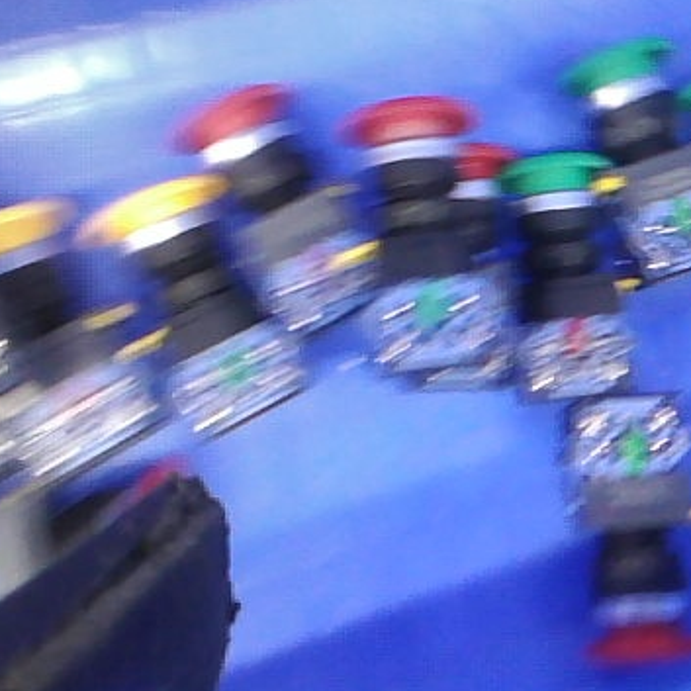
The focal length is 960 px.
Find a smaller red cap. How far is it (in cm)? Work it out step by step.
Pixel: (255, 106)
Opposite edges: (172, 139), (290, 92)
Span in pixels = √((290 - 172)² + (139 - 92)²) = 127 px
True span ≈ 3.9 cm
Depth = focal length · true span / span in pixels = 960 · 3.9 / 127 = 29.5 cm
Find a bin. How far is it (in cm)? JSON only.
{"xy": [412, 686], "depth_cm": 29.8}
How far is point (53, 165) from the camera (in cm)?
31.0
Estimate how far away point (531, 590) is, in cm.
30.8
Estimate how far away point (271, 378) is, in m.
0.29
